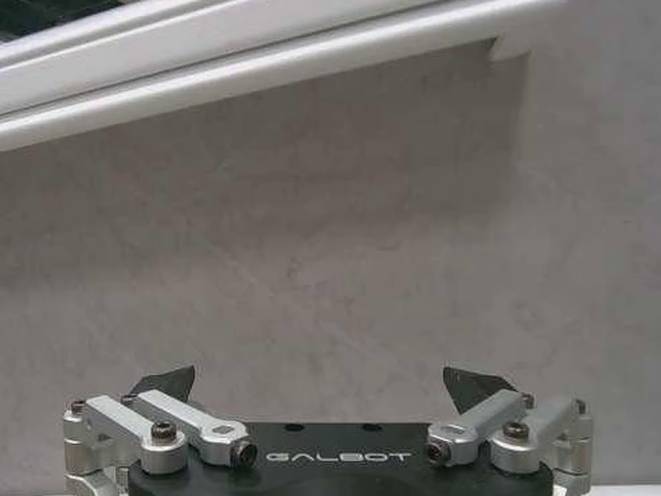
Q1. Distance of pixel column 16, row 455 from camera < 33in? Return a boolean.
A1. true

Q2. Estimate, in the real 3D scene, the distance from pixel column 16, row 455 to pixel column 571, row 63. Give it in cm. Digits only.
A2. 68.7

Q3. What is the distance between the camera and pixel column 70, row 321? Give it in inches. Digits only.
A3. 21.0

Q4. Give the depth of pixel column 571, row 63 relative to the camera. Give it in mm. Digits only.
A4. 434

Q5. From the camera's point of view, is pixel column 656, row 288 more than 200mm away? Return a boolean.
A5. true

